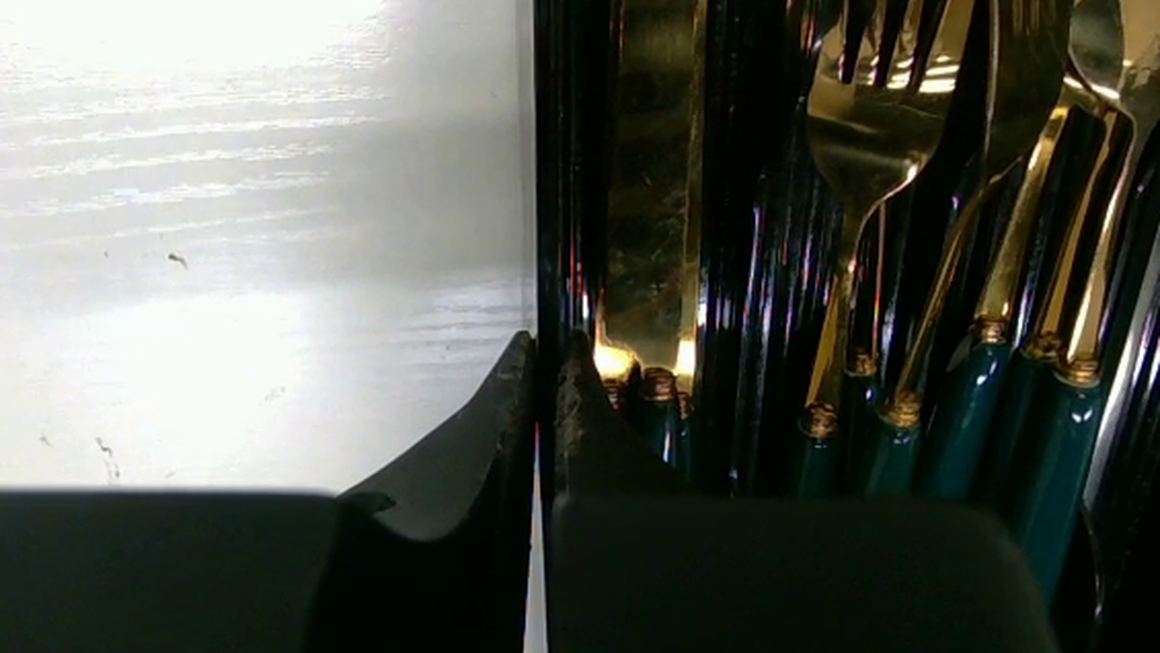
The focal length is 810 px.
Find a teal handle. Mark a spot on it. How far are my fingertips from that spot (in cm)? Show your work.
Where the fingertips would meet: at (550, 346), depth ≈ 14.9 cm
Teal handle: at (955, 442), depth ≈ 17.0 cm
Ahead = object depth − fingertip depth = 17.0 − 14.9 = 2.1 cm
Right of the fingertips ≈ 8.5 cm
Down from the fingertips ≈ 2.3 cm
Total distance = √(ahead² + right² + down²) = √(2.1² + 8.5² + 2.3²) = 9.1 cm
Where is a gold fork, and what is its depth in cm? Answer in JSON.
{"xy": [877, 105], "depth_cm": 14.7}
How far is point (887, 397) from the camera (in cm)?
16.7
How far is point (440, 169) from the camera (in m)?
0.16
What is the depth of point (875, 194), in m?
0.15
